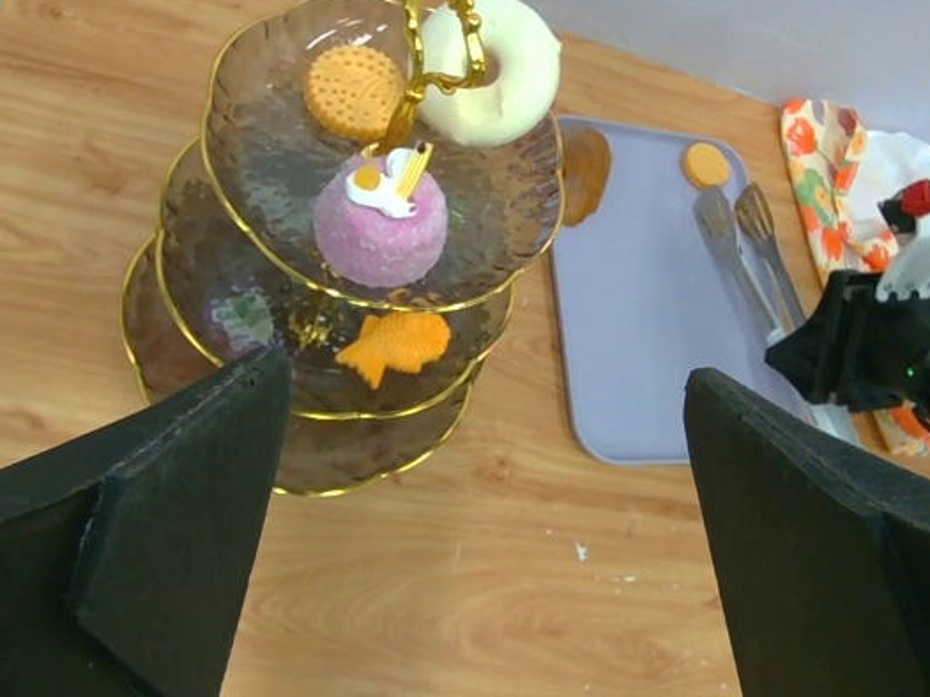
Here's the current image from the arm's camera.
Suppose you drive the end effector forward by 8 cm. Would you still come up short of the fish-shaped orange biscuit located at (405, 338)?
Yes.
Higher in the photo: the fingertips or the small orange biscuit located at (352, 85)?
The small orange biscuit located at (352, 85).
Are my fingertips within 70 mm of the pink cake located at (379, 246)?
No.
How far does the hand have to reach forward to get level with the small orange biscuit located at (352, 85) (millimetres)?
196 mm.
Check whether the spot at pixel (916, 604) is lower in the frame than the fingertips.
Yes.
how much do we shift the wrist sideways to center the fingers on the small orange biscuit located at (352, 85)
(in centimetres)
Left 6.3 cm.
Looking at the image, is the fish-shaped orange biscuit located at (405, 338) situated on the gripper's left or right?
Left.
